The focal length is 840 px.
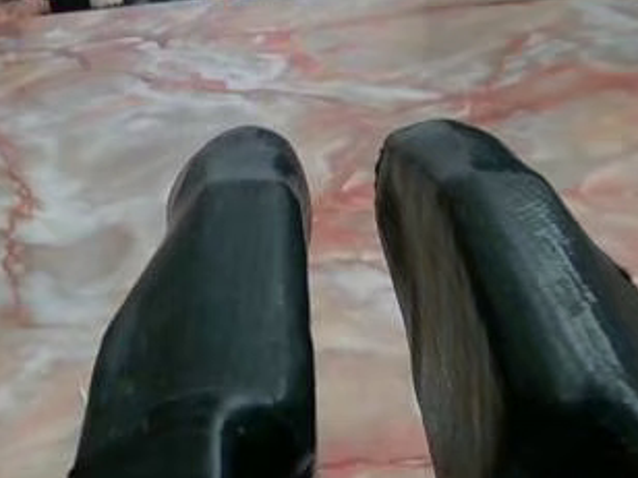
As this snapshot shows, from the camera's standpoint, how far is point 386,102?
2.093ft

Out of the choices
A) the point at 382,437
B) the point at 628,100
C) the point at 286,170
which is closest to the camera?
the point at 286,170

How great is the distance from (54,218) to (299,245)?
46.2 centimetres

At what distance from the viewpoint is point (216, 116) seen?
2.085ft

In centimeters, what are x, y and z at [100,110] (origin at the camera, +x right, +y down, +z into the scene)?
(-18.2, -10.6, 66.7)

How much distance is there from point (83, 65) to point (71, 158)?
8.95 inches

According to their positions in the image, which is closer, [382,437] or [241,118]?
[382,437]

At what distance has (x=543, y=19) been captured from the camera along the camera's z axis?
0.797 metres

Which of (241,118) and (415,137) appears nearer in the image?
(415,137)

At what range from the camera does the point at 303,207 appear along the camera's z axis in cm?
8.7

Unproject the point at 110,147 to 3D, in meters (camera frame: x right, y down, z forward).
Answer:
(-0.155, -0.067, 0.598)

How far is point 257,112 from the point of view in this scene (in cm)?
63.8

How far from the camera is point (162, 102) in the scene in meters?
0.671

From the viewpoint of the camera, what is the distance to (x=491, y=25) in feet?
2.593

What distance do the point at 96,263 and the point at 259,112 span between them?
227 millimetres

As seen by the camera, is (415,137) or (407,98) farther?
(407,98)

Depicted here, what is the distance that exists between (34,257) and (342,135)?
23.5 centimetres

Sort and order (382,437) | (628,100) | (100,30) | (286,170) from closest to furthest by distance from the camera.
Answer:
(286,170) < (382,437) < (628,100) < (100,30)

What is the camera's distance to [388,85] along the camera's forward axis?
668 mm

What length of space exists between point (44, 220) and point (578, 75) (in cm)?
42.2

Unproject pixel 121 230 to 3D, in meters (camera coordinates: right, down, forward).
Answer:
(-0.119, -0.005, 0.488)

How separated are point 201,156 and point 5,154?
0.556 m

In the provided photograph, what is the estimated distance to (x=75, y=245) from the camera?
0.477 metres
